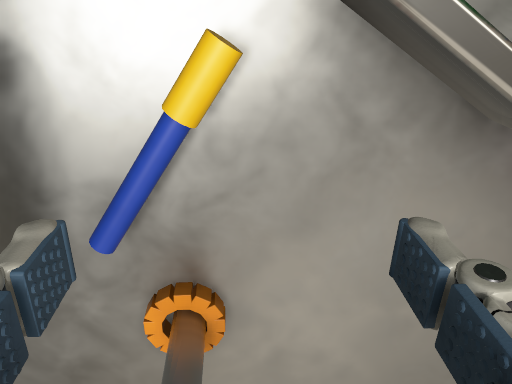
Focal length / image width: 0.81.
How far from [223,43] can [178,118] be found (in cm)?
5.2

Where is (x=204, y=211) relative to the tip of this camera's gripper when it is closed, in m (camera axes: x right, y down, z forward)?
(-0.035, -0.002, 0.194)

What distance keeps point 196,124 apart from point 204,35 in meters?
0.054

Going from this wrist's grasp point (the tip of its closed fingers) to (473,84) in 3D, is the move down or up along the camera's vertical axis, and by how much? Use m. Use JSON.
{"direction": "up", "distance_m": 0.077}

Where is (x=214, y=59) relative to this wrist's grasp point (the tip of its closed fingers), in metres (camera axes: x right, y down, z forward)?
(-0.018, -0.095, 0.103)

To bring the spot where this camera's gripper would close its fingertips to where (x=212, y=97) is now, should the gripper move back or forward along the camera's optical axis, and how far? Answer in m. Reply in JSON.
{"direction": "forward", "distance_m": 0.118}

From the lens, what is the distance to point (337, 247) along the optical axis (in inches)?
13.98

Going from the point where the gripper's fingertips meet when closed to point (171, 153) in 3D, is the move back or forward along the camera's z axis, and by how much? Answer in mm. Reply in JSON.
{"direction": "forward", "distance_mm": 133}

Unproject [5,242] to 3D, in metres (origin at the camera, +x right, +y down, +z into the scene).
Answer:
(-0.202, 0.041, 0.335)

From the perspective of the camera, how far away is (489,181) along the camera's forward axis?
0.335 meters

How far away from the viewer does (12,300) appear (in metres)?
0.100

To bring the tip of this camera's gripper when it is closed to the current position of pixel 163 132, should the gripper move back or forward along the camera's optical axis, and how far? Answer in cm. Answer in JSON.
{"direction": "forward", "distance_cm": 12.4}

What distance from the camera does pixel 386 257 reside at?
14.27 inches

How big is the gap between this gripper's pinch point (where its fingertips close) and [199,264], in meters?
0.224

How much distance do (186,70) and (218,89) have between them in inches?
0.87

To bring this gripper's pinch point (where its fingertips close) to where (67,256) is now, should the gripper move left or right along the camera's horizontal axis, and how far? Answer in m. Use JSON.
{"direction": "left", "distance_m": 0.053}

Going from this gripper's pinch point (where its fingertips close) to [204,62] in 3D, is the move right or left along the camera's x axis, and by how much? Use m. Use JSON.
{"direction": "left", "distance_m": 0.024}

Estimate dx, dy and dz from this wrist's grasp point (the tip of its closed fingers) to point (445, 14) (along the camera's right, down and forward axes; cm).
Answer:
(9.1, -9.7, 4.5)

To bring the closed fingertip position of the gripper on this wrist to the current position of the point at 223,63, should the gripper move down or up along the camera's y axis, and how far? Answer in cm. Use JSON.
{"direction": "up", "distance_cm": 9.4}

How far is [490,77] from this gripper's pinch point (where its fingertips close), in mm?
151
